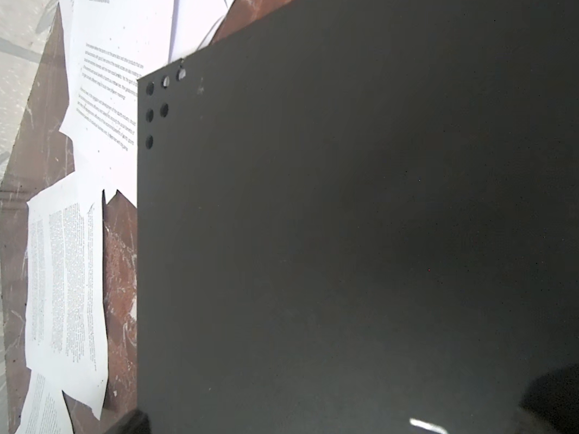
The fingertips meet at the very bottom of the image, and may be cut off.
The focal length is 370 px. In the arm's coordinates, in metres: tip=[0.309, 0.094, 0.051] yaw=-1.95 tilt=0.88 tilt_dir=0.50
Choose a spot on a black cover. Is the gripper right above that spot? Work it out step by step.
Black cover: pixel (406, 225)
Going straight down, the gripper lands at: (396, 386)
Gap right in the image ~ 0.005 m
Gap up in the image ~ 0.050 m
Image right, in the arm's axes = (cos(yaw), sin(yaw)) = (cos(-1.95), sin(-1.95)) = (-0.370, -0.929)
Image up, in the arm's axes = (-sin(yaw), cos(yaw)) = (0.929, -0.370)
Move = gap right * image right + gap up * image up = 0.005 * (-0.370, -0.929) + 0.050 * (0.929, -0.370) = (0.045, -0.023) m
New position = tip + move = (0.309, 0.094) + (0.045, -0.023) = (0.354, 0.071) m
Distance to move = sqrt(0.045**2 + (-0.023)**2) = 0.051 m
Lined up (within 0.02 m)? 0.051 >= 0.02, so no
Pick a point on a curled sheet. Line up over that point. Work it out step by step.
Curled sheet: pixel (65, 331)
Going straight down, the gripper lands at: (396, 386)
Gap right in the image ~ -0.393 m
Gap up in the image ~ -0.043 m (measured in the arm's xy plane; from this camera angle, the point appears above the landing spot)
Image right, in the arm's axes = (cos(yaw), sin(yaw)) = (cos(-1.95), sin(-1.95)) = (-0.370, -0.929)
Image up, in the arm's axes = (-sin(yaw), cos(yaw)) = (0.929, -0.370)
Move = gap right * image right + gap up * image up = -0.393 * (-0.370, -0.929) + (-0.043) * (0.929, -0.370) = (0.105, 0.381) m
New position = tip + move = (0.309, 0.094) + (0.105, 0.381) = (0.414, 0.475) m
Distance to move = sqrt(0.105**2 + 0.381**2) = 0.395 m
Lined up already (within 0.02 m)? 0.395 >= 0.02, so no
